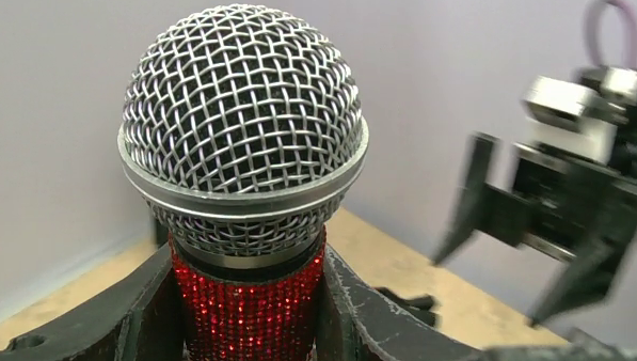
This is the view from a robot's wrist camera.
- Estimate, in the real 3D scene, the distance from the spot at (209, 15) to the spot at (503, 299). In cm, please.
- 92.7 cm
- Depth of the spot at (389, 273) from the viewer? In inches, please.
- 35.2 in
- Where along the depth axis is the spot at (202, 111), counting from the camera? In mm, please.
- 81 mm
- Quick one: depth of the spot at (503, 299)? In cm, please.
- 90.0 cm
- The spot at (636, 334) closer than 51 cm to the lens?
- no
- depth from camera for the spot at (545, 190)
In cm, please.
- 40.6 cm
